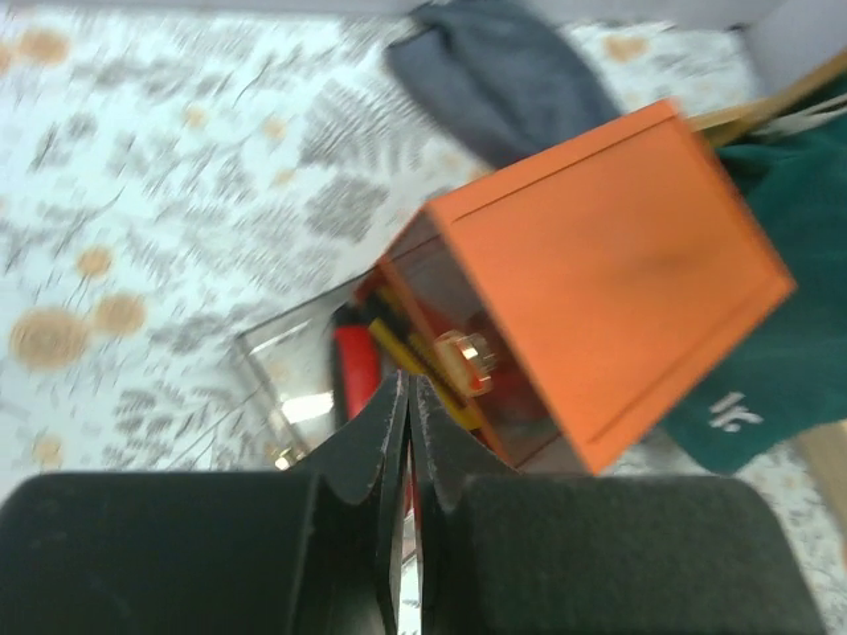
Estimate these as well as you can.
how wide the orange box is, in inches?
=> The orange box measures 6.3 inches across.
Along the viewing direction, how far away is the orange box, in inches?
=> The orange box is at a depth of 11.5 inches.
